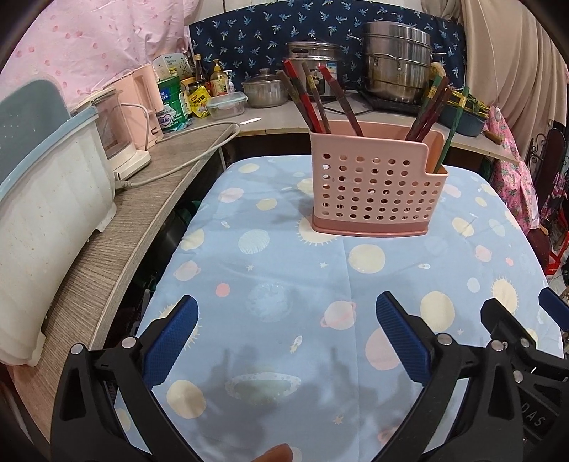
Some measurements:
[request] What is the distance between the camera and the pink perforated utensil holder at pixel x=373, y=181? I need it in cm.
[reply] That's 24.6 cm.
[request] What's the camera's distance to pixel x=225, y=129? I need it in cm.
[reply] 51.3 cm or so.
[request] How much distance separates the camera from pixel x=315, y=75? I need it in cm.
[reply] I'd say 66.8 cm.
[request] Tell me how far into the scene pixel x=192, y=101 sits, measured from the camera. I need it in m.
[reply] 0.756 m.
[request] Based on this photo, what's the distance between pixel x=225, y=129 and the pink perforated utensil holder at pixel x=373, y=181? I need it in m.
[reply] About 0.426 m apart.
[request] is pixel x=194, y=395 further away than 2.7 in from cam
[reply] Yep
